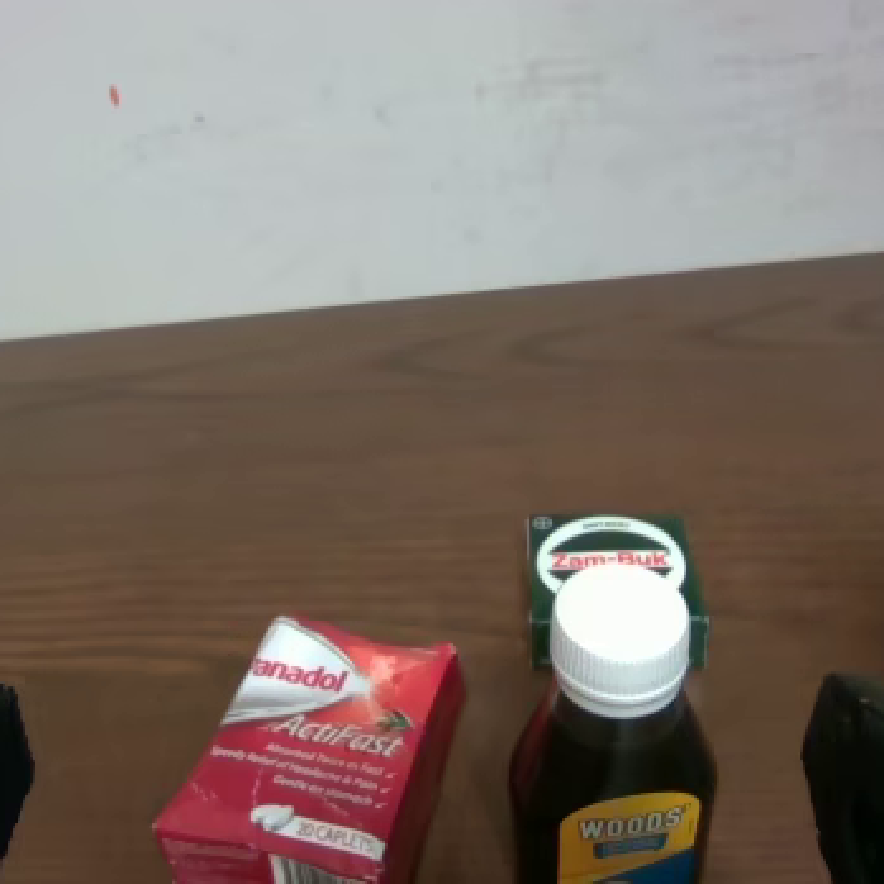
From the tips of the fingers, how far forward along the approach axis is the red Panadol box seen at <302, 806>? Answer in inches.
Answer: 3.6 in.
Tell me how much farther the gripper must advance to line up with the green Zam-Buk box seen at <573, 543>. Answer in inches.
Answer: 8.0 in.
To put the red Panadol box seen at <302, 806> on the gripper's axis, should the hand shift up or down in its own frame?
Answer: Down.
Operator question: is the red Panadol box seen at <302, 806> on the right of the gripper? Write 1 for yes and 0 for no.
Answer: 0
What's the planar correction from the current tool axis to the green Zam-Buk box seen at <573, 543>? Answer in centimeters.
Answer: Right by 7.1 cm / down by 11.2 cm.
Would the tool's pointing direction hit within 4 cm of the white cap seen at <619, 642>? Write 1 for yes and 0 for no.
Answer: 0
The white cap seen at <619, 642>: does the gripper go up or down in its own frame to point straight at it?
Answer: Down.
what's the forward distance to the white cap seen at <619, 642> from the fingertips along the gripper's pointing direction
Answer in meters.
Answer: 0.067 m.
